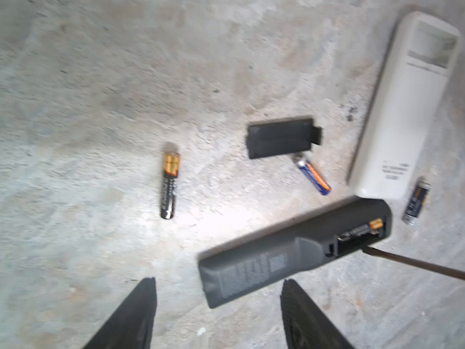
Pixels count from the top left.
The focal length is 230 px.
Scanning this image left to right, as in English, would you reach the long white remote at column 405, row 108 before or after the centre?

After.

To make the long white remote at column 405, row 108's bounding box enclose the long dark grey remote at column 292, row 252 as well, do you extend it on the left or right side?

Left.

